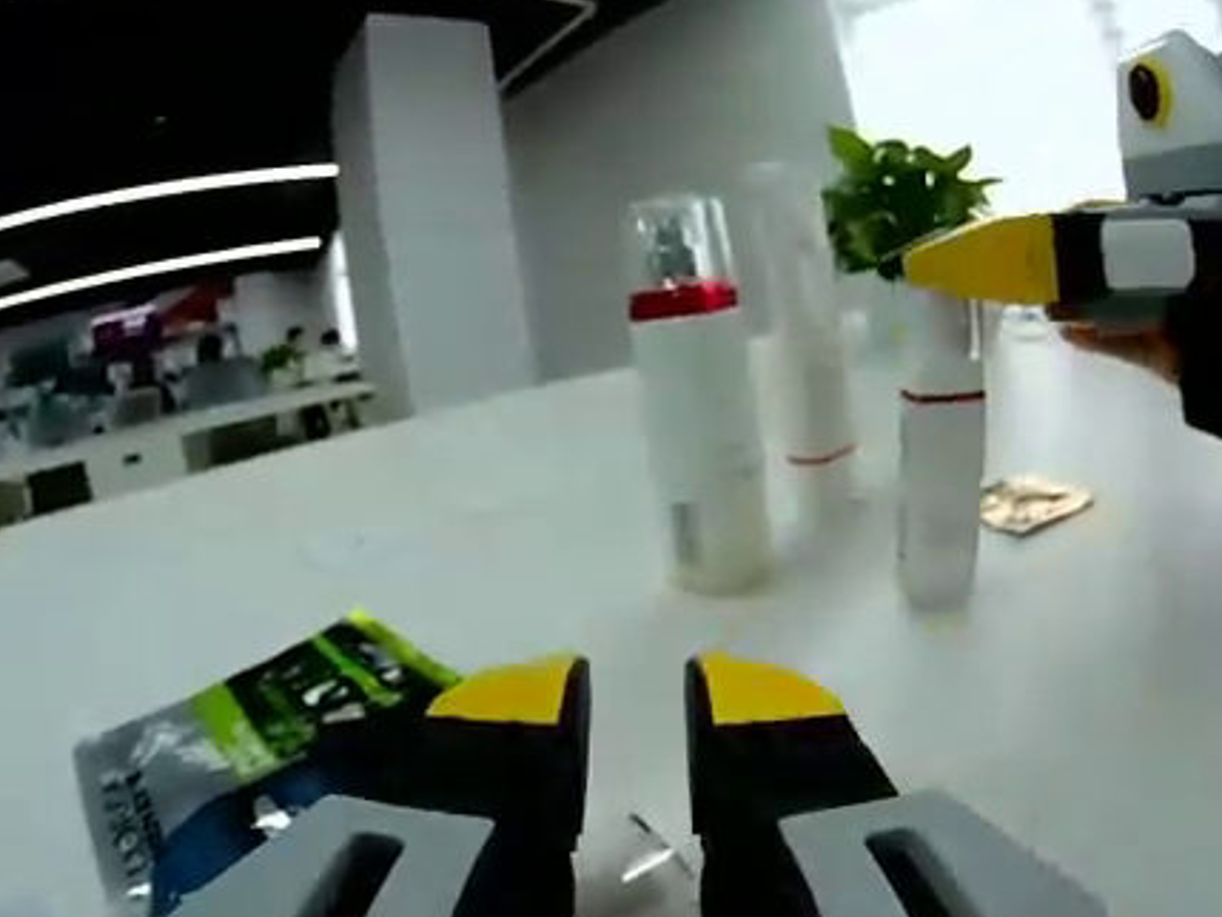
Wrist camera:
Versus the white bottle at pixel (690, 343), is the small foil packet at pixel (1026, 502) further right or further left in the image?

right

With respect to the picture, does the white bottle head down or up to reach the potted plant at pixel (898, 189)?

up

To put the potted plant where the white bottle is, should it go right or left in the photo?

left

